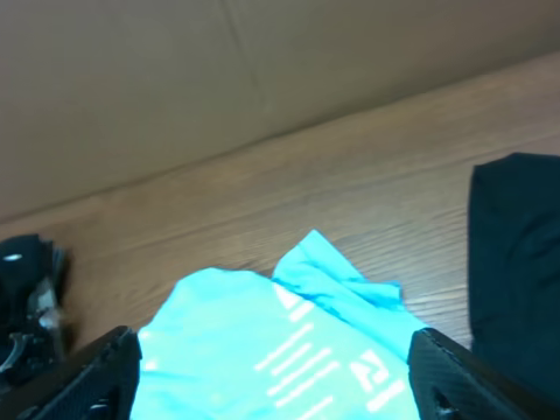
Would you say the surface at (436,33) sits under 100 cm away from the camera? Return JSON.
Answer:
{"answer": true}
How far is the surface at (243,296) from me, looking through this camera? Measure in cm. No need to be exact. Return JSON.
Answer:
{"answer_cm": 62}
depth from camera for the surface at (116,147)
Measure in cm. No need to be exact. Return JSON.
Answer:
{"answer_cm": 72}
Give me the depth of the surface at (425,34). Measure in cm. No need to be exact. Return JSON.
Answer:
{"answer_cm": 62}
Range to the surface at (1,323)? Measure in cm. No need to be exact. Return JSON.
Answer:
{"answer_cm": 53}
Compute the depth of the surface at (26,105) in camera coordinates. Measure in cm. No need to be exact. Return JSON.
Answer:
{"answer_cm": 59}
